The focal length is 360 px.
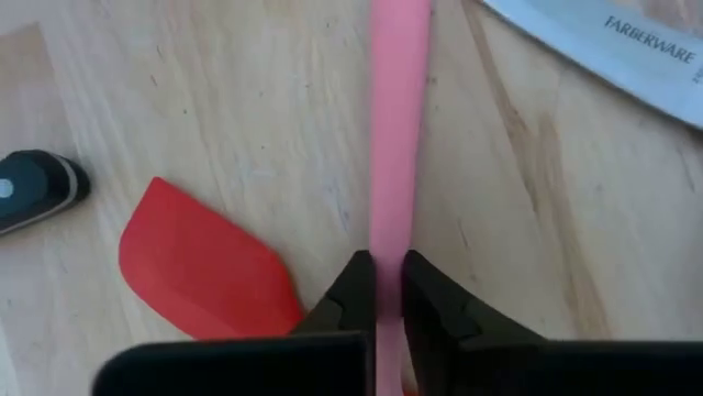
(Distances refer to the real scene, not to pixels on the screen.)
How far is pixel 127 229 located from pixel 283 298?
0.183 feet

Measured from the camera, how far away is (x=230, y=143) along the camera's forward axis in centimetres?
11.0

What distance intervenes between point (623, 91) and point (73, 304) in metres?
0.18

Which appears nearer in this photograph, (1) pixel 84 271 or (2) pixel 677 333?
(2) pixel 677 333

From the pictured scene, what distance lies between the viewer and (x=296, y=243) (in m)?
0.11

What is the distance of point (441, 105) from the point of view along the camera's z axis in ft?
0.33

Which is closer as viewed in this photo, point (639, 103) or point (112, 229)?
point (639, 103)

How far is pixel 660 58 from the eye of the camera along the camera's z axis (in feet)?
0.30

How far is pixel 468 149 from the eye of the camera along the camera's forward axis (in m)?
0.10

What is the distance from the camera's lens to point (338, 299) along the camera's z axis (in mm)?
74

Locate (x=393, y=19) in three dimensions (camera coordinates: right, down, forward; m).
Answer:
(0.011, -0.050, 0.096)

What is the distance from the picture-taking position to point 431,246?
0.334 feet

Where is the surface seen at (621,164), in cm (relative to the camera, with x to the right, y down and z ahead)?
(7.2, -1.0, 9.5)

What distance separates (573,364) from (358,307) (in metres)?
0.04

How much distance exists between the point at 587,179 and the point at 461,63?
4.7 centimetres

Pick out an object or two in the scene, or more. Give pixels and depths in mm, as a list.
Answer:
- pink spatula (398, 131): 97 mm

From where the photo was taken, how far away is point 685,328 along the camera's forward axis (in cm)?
9.3
